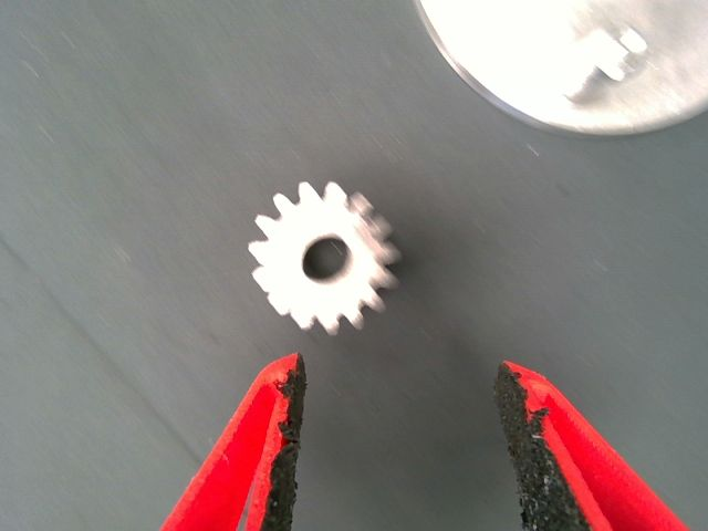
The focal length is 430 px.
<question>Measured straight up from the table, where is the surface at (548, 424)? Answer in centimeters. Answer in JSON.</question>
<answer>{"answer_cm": 7.3}</answer>
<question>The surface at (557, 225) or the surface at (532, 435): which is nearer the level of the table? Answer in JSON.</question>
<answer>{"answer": "surface at (557, 225)"}</answer>
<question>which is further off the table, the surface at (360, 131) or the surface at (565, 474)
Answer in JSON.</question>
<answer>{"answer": "surface at (565, 474)"}</answer>
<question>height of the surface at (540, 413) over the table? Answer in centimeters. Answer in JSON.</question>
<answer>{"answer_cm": 7.1}</answer>
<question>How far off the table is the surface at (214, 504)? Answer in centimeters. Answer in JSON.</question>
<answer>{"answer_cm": 8.3}</answer>
